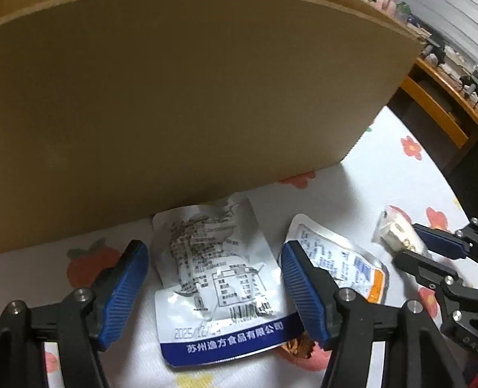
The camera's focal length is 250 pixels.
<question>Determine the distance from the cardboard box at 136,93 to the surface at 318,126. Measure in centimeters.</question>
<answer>9.6 cm</answer>
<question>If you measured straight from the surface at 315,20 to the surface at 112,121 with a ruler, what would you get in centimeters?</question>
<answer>7.2 cm</answer>
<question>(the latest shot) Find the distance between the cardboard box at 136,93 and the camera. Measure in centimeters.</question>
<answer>6.2 cm</answer>
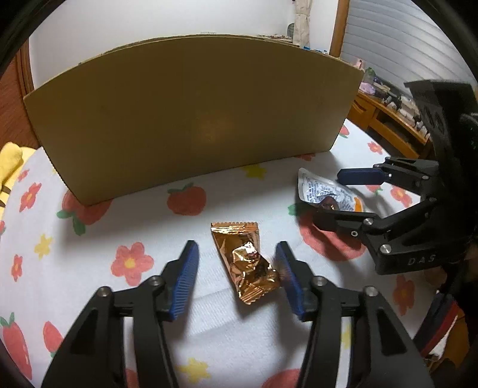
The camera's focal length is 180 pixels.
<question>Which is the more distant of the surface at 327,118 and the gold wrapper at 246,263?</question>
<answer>The surface at 327,118</answer>
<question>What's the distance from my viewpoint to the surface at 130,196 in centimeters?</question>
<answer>14.9 cm</answer>
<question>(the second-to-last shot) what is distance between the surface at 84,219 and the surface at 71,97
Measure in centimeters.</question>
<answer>7.7 cm</answer>
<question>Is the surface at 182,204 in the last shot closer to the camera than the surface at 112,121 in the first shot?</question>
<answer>No</answer>
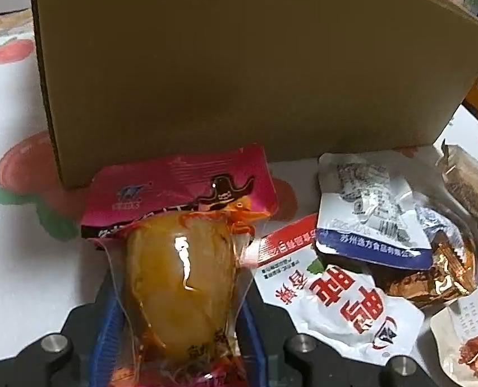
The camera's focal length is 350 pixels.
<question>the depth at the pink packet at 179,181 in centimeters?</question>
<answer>13.8 cm</answer>
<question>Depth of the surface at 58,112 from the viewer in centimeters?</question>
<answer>12.3 cm</answer>
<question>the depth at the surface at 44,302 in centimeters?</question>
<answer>12.0 cm</answer>
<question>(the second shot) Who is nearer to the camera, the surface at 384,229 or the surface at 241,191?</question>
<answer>The surface at 384,229</answer>
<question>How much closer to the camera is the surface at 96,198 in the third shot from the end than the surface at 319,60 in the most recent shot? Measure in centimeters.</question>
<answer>5.4 cm</answer>
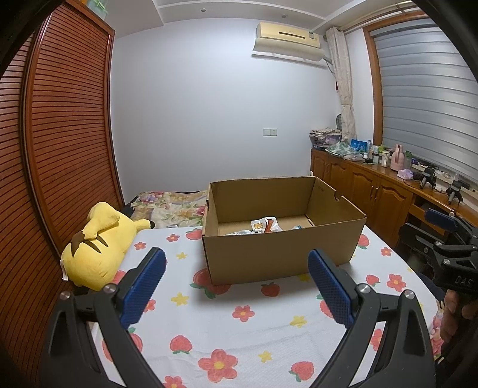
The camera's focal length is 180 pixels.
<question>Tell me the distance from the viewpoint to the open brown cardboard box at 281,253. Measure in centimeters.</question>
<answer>29.4 cm</answer>
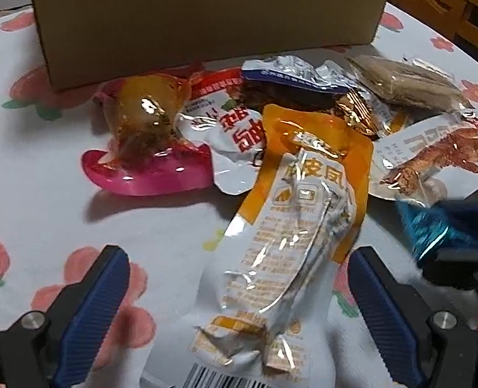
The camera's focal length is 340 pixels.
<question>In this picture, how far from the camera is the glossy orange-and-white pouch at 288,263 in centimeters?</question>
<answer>12.8 cm</answer>
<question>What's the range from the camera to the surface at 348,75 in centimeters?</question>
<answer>24.9 cm</answer>
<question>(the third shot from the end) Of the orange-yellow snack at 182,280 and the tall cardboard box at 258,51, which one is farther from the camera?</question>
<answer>The tall cardboard box</answer>
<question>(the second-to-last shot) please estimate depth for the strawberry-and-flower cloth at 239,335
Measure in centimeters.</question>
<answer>22.4 cm</answer>
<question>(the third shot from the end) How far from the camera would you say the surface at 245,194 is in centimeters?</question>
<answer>13.1 cm</answer>
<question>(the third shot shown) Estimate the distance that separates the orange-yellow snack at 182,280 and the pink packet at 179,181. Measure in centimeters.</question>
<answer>5.2 cm</answer>
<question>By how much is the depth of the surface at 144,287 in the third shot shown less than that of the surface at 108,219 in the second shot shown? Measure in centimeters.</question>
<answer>3.6 cm</answer>
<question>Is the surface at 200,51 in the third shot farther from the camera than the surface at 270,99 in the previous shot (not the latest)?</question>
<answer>No</answer>
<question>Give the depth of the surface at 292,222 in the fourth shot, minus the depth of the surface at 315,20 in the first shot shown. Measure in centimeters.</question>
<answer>44.7 cm</answer>
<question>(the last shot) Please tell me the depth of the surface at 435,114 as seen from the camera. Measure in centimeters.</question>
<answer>23.2 cm</answer>
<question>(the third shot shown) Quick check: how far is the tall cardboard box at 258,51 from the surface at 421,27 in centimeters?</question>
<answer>10.3 cm</answer>
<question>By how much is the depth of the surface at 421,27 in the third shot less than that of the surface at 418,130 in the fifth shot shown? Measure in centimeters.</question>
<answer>4.9 cm</answer>
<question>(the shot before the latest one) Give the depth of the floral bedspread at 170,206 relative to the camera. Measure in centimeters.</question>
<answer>127.2 cm</answer>
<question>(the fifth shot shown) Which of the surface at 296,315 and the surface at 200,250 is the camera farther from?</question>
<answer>The surface at 200,250</answer>
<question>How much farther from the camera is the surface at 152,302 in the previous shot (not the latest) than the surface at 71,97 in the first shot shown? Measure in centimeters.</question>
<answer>21.8 cm</answer>
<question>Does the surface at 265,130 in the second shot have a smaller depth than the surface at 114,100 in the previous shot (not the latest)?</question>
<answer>Yes</answer>
